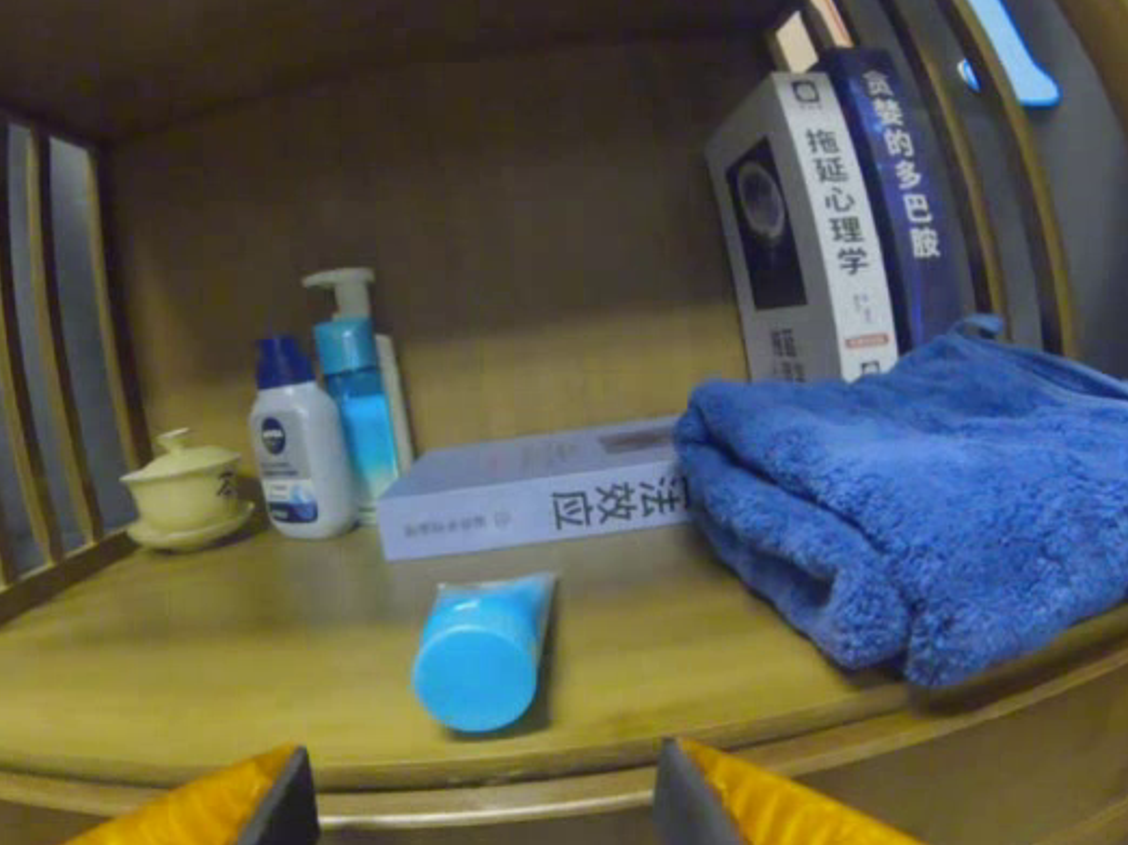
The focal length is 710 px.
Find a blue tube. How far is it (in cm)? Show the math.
Position in the image: (482, 649)
Opposite edges: (417, 648), (548, 658)
Size in pixels = sqrt((548 - 417)^2 + (658 - 648)^2) = 131 px
Physical size: about 3.2 cm
Depth = focal length * physical size / size in pixels = 710 * 3.2 / 131 = 17.3 cm
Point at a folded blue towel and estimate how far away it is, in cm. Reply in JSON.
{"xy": [967, 502], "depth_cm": 13.9}
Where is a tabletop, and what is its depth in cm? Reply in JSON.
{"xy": [135, 655], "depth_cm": 25.6}
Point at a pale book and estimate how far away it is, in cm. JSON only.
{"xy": [534, 491], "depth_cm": 33.4}
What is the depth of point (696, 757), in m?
0.134
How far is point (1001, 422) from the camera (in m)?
0.182
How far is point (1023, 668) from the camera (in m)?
0.142
